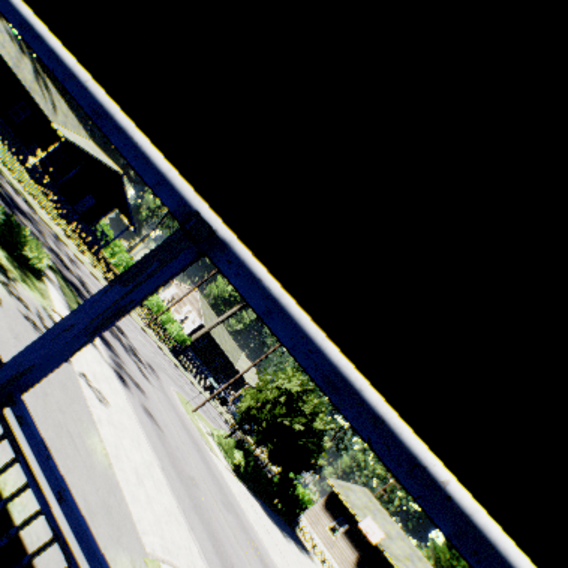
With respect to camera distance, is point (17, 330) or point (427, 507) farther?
point (17, 330)

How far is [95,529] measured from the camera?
7603 millimetres

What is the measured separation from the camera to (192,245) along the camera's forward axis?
4.26 metres

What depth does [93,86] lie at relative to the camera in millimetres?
5534

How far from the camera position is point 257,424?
29.4 m

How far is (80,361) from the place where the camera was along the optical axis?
1426cm

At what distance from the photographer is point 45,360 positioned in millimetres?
3948

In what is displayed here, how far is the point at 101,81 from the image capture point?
518 centimetres

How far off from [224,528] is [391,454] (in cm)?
1482

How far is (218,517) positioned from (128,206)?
36437 millimetres

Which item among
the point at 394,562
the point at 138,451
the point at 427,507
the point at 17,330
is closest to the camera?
the point at 427,507

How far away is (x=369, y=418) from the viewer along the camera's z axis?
3.52 metres

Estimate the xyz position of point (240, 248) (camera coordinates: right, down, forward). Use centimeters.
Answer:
(-40, -30, 433)

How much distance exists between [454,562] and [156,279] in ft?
154

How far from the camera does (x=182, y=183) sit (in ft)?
15.6

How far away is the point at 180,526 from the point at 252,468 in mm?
19856

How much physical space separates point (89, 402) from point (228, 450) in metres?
17.0

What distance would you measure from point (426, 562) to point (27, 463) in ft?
132

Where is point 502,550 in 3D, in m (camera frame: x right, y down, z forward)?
(1.39, 1.71, 3.05)

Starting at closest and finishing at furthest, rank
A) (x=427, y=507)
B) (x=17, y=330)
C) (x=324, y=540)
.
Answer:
(x=427, y=507) < (x=17, y=330) < (x=324, y=540)

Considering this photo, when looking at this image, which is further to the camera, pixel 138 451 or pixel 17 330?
pixel 138 451

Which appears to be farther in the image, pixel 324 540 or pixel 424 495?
pixel 324 540

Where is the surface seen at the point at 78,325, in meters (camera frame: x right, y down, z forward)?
(-1.82, 0.37, 4.04)
